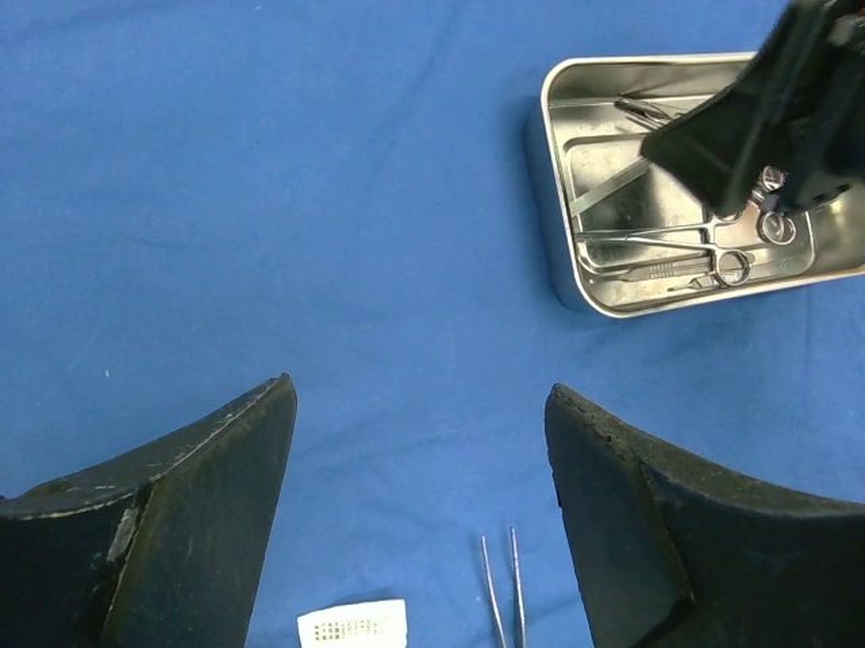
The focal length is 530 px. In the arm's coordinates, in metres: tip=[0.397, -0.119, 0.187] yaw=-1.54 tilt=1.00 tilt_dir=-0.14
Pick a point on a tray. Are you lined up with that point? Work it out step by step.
Tray: pixel (581, 141)
Where the gripper would land if it went straight down: (348, 388)
Offset right in the picture ≈ 0.155 m
Offset up in the picture ≈ 0.168 m
Picture right, in the arm's axes = (cos(yaw), sin(yaw)) = (cos(-1.54), sin(-1.54)) = (0.031, -1.000)
Picture up, in the arm's axes = (-sin(yaw), cos(yaw)) = (1.000, 0.031)
Move = offset right × picture right + offset up × picture up = 0.155 × (0.031, -1.000) + 0.168 × (1.000, 0.031) = (0.173, -0.150) m
Goal = tip + move = (0.397, -0.119) + (0.173, -0.150) = (0.570, -0.269) m
Length of the move = √(0.173² + (-0.150)²) = 0.229 m
Lined up (within 0.02 m)? 0.229 ≥ 0.02, so no
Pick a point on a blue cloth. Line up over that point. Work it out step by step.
Blue cloth: pixel (253, 189)
Where the gripper would land if it went straight down: (348, 388)
Offset right in the picture ≈ -0.057 m
Offset up in the picture ≈ 0.115 m
Picture right, in the arm's axes = (cos(yaw), sin(yaw)) = (cos(-1.54), sin(-1.54)) = (0.031, -1.000)
Picture up, in the arm's axes = (-sin(yaw), cos(yaw)) = (1.000, 0.031)
Move = offset right × picture right + offset up × picture up = -0.057 × (0.031, -1.000) + 0.115 × (1.000, 0.031) = (0.113, 0.061) m
Goal = tip + move = (0.397, -0.119) + (0.113, 0.061) = (0.510, -0.058) m
Length of the move = √(0.113² + 0.061²) = 0.128 m
Lined up to begin with (within 0.02 m)? 0.128 ≥ 0.02, so no
